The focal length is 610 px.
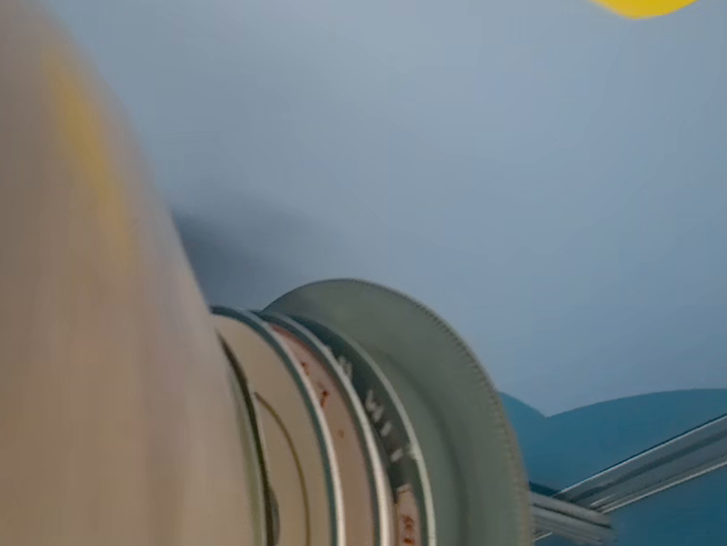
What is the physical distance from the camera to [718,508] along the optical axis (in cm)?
82.5

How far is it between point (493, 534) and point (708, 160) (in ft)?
1.18

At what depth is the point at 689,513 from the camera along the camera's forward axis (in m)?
0.84

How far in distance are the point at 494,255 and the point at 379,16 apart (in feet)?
0.75

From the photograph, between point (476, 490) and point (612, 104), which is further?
point (612, 104)

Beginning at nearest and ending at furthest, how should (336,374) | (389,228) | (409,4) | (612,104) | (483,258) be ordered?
(336,374) < (409,4) < (612,104) < (389,228) < (483,258)

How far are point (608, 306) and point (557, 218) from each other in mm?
131

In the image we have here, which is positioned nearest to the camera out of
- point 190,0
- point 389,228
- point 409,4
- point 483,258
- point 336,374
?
point 336,374

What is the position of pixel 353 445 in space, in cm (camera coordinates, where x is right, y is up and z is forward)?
(-0.5, -6.5, 24.8)

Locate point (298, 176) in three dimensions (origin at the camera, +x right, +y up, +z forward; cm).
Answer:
(-5.1, 6.3, 46.3)

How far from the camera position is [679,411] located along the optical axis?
79.5 centimetres

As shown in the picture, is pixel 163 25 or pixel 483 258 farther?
pixel 483 258

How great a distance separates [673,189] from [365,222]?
21.4 cm

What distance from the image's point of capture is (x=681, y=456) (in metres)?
0.85

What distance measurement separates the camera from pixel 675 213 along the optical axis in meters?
0.56

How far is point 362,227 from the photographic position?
20.10 inches

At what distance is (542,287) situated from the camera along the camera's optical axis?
1.960 feet

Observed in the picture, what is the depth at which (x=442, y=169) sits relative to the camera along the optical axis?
486 mm

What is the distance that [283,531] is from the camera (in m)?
0.22

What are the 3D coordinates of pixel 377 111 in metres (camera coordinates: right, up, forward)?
(0.002, 0.095, 0.441)

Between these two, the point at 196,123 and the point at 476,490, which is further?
the point at 196,123

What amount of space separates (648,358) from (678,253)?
0.14 meters

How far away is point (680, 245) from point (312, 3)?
361 mm
